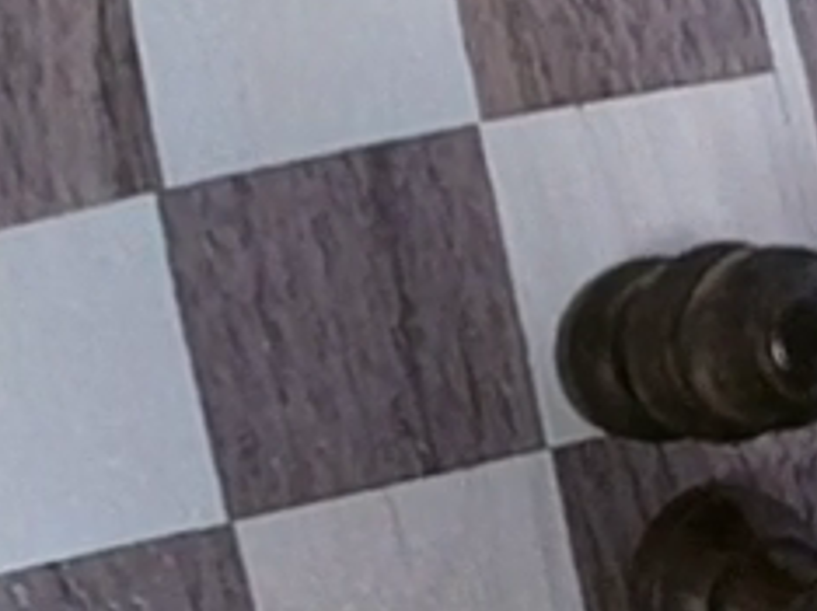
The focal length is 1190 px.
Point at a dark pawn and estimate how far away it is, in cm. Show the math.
Position in the image: (717, 340)
Edges: (722, 246), (722, 438)
Size in pixels = 438 - 246 = 192 px
Actual size: about 1.3 cm
Distance = focal length * actual size / size in pixels = 1190 * 1.3 / 192 = 8.1 cm
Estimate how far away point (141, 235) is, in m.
0.103
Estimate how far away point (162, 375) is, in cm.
10.4
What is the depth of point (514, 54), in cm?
10.7
